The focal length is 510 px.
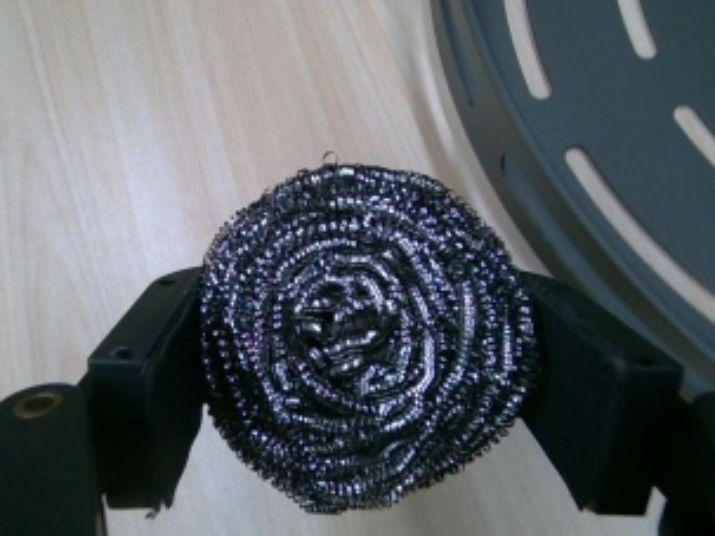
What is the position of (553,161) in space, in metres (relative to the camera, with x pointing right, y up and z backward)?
(0.068, 0.037, -0.187)

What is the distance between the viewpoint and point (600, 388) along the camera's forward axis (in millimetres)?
71

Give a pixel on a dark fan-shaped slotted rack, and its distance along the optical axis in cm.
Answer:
(657, 159), 18.6 cm

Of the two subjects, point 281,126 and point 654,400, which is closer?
point 654,400

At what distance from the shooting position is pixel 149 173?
0.626 ft

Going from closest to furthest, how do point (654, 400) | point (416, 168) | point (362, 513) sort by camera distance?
point (654, 400)
point (362, 513)
point (416, 168)

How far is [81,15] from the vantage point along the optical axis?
20.4 centimetres

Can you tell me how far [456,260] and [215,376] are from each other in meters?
0.039

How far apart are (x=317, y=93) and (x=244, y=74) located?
0.031 m

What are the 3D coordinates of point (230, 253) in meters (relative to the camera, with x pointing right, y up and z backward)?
(-0.019, 0.002, -0.075)

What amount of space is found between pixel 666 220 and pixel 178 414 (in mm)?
173

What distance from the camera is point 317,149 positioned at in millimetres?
191

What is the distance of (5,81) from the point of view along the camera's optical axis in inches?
7.82

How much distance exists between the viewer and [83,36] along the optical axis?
0.202m

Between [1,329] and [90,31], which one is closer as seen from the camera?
[1,329]

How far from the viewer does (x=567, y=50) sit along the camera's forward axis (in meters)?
0.195

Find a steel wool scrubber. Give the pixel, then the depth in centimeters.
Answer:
(362, 336), 7.1 centimeters

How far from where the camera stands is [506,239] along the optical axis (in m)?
0.183

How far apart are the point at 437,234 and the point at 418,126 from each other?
0.420 feet
